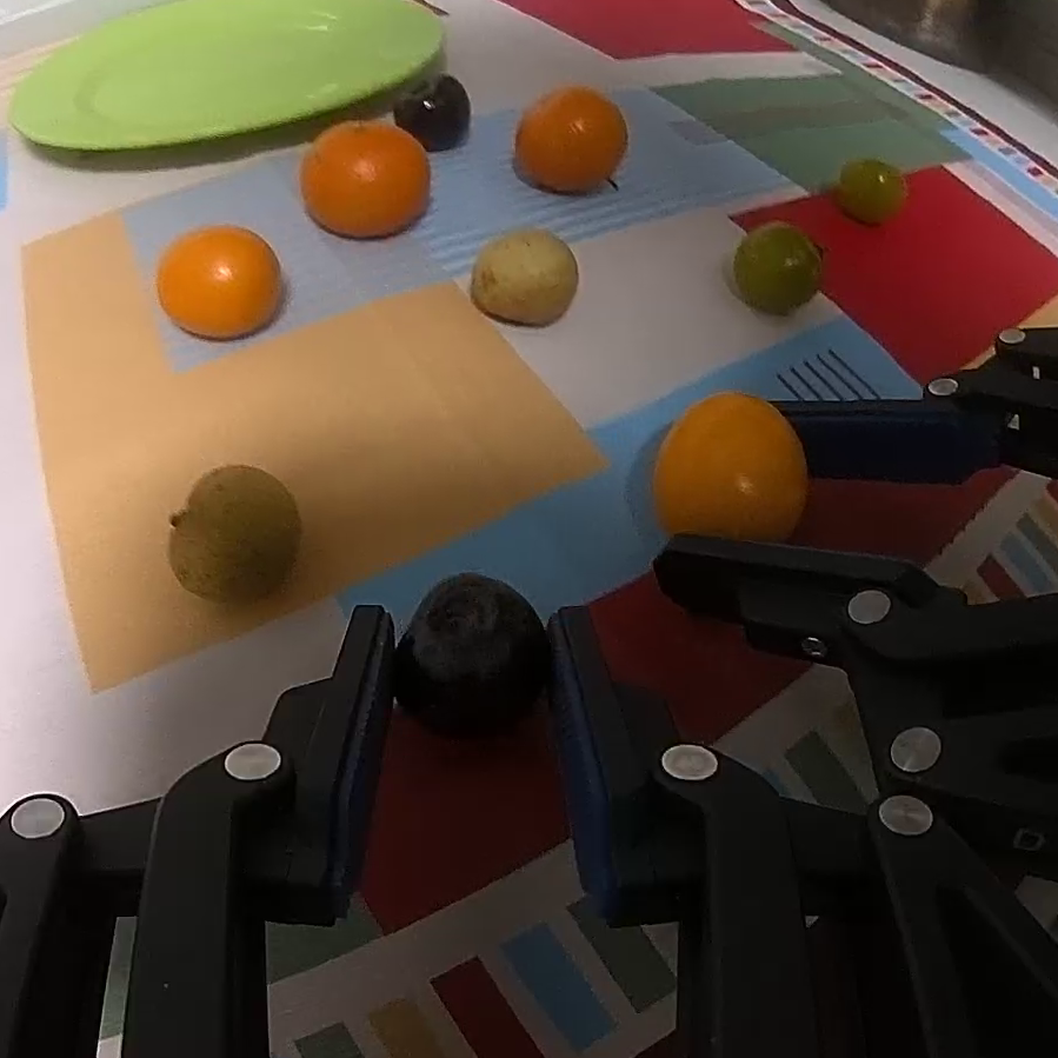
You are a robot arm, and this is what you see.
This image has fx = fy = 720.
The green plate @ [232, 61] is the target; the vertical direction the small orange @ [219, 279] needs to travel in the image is up.
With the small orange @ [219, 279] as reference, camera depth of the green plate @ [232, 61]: farther.
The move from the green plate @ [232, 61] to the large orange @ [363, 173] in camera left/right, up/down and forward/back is 90 mm to the right, 115 mm down and 116 mm back.
